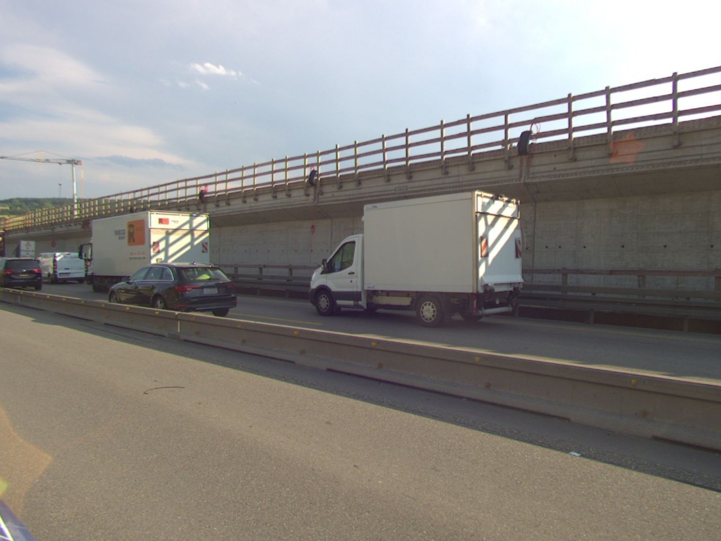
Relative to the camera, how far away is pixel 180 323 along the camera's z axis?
968 centimetres

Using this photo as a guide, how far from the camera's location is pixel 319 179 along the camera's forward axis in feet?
72.2

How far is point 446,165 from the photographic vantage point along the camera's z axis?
17289mm

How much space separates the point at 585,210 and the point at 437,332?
25.2 ft

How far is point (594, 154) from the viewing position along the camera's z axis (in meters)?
13.8

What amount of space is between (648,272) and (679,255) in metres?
1.61

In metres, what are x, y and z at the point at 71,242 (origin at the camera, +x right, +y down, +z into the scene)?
(-28.26, -2.70, 49.85)

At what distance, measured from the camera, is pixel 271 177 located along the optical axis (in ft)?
79.7

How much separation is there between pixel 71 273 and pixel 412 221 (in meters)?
27.5

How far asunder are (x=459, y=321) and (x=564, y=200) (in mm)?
7257

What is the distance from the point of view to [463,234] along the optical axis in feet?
33.6

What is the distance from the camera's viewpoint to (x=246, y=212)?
2610 centimetres

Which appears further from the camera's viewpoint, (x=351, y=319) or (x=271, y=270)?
(x=271, y=270)

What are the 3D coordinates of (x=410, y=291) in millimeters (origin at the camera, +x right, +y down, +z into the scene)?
(1139, 451, 11269)

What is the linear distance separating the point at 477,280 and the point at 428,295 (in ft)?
4.35

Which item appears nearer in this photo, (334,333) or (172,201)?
(334,333)

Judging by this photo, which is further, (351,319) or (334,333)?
(351,319)

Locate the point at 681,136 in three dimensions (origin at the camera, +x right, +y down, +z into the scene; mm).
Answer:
(8250, -3353, 12283)

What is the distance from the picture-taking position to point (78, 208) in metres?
44.6

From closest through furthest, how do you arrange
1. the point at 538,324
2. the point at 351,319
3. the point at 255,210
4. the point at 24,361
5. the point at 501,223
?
1. the point at 24,361
2. the point at 501,223
3. the point at 538,324
4. the point at 351,319
5. the point at 255,210

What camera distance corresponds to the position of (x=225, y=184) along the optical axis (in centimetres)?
2729

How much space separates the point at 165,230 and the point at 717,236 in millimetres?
18649

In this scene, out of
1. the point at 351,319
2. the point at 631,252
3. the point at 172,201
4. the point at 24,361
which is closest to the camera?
the point at 24,361
